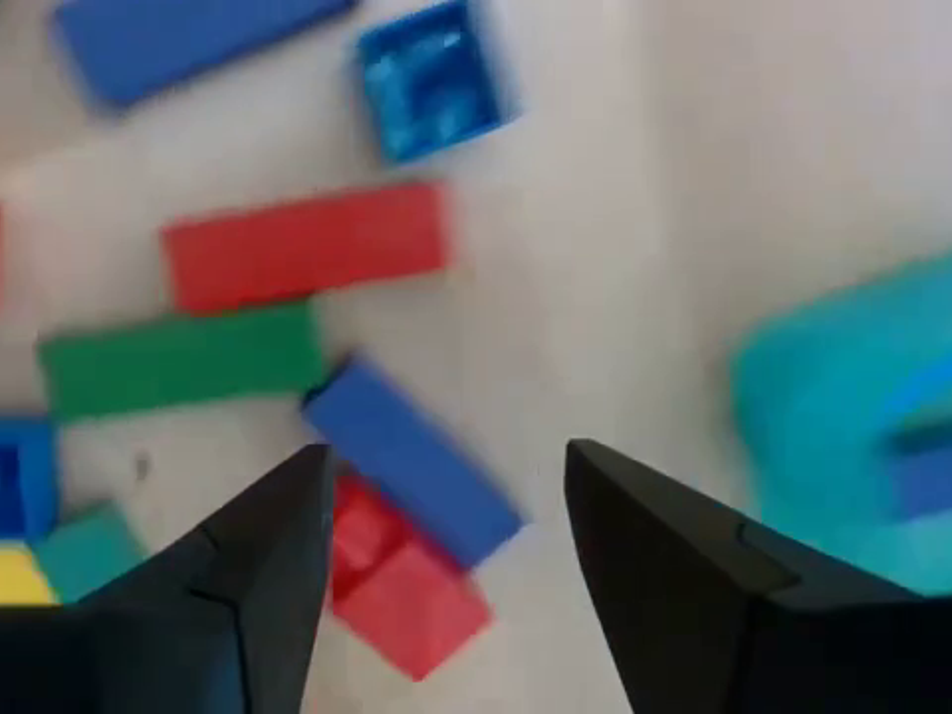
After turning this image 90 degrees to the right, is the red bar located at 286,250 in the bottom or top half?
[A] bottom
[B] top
B
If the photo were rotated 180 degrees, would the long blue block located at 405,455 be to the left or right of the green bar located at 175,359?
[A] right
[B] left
B
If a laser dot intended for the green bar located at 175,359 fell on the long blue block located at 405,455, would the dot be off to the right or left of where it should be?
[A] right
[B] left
A
